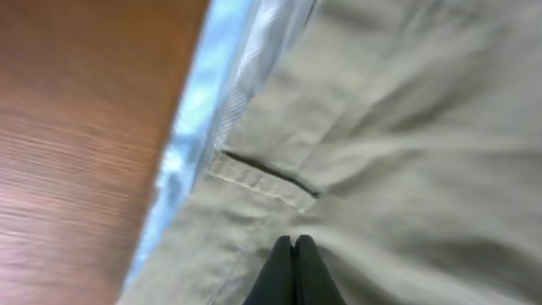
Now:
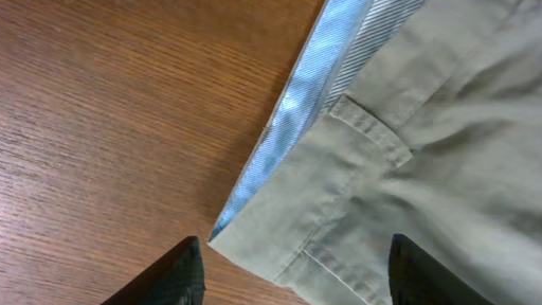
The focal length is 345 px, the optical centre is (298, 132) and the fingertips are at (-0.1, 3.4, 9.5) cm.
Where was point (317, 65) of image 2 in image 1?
[197, 118]
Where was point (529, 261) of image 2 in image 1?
[460, 293]
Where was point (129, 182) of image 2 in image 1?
[23, 261]
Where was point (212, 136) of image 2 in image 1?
[101, 203]
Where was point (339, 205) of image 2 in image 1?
[242, 262]
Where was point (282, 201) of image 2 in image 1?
[174, 269]
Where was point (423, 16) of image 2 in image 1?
[297, 56]
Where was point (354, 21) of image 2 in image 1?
[230, 68]
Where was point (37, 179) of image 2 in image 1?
out of view
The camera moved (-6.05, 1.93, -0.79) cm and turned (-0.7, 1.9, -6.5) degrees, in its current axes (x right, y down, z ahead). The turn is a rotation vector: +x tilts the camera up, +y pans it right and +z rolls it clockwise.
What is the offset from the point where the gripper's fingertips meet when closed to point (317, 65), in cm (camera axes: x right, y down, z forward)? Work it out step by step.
Same point in image 1: (197, 118)
Lens distortion: small
With the camera's turn undone = (197, 118) rotated by (0.7, -1.9, 6.5) degrees = (187, 101)
Parallax in x = 187 - 317 = -130 px
Pixels from centre = 187 - 298 = -111 px
Depth = (focal length * move right - pixels from centre * move ahead) / parallax = (345 * (-6.05) - (-111) * (-0.79)) / (-130) = (-2087.25 - 87.69) / (-130) = -2174.94 / (-130) = 16.7 cm
Right of the camera = (x - centre x) * depth / focal length = (317 - 298) * 16.7 / 345 = 0.9 cm
Down from the camera = (y - centre y) * depth / focal length = (65 - 132) * 16.7 / 345 = -3.2 cm
From the fingertips = (right, down, depth) - fingertips = (0.9, -3.2, 16.7) - (-0.1, 3.4, 9.5) = (1.0, -6.6, 7.2) cm
Between the fingers? no
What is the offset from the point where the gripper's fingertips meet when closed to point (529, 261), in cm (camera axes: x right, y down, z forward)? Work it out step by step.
Same point in image 1: (460, 293)
Lens distortion: small
With the camera's turn undone = (460, 293) rotated by (0.7, -1.9, 6.5) degrees = (427, 302)
Parallax in x = 427 - 529 = -102 px
Pixels from centre = 427 - 298 = 129 px
Depth = (focal length * move right - pixels from centre * move ahead) / parallax = (345 * (-6.05) - 129 * (-0.79)) / (-102) = (-2087.25 - (-101.91)) / (-102) = -1985.34 / (-102) = 19.5 cm
Right of the camera ≈ 13.3 cm
Down from the camera ≈ 7.4 cm
From the fingertips = (right, down, depth) - fingertips = (13.3, 7.4, 19.5) - (-0.1, 3.4, 9.5) = (13.4, 4.0, 10.0) cm
Between the fingers? no
